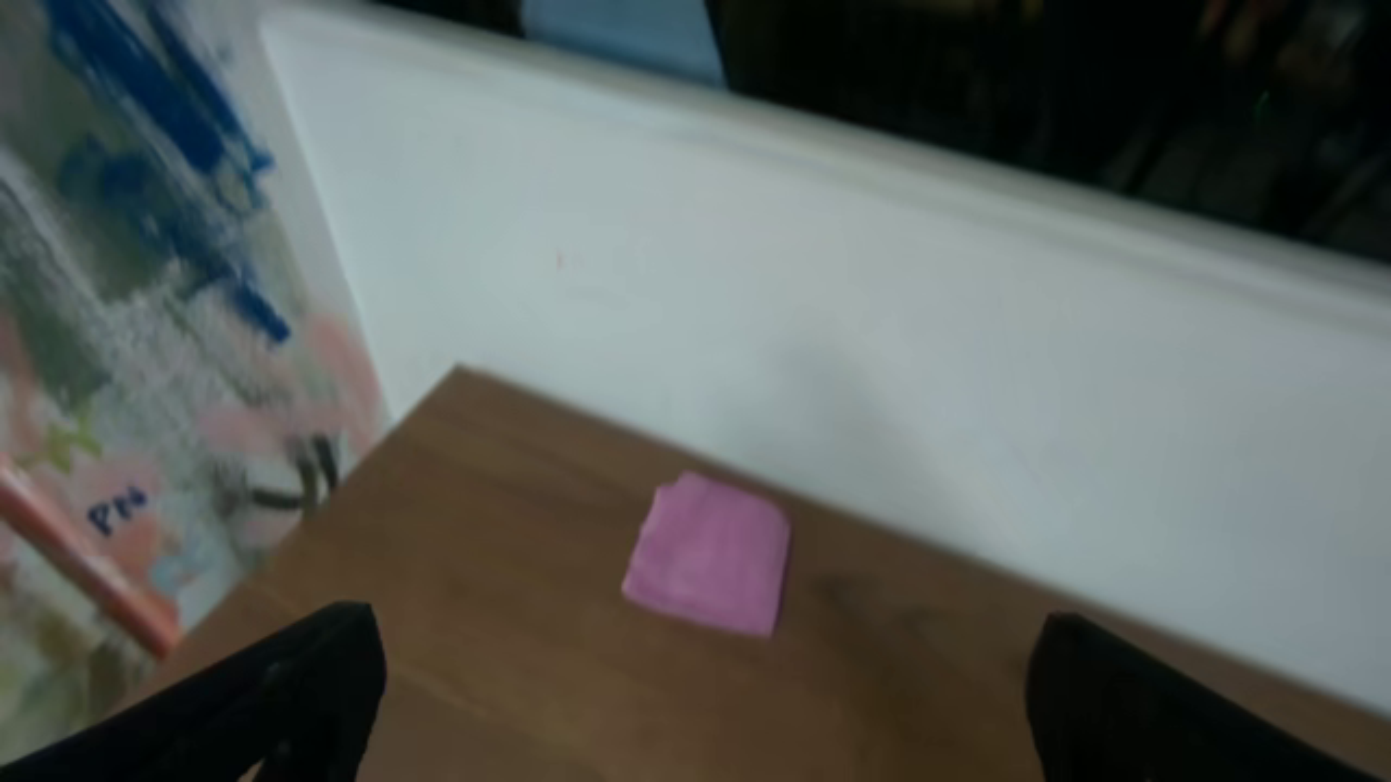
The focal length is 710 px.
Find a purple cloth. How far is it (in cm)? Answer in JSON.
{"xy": [707, 565], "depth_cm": 70.2}
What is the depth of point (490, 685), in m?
0.634
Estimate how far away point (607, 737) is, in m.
0.609
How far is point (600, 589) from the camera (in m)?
0.708
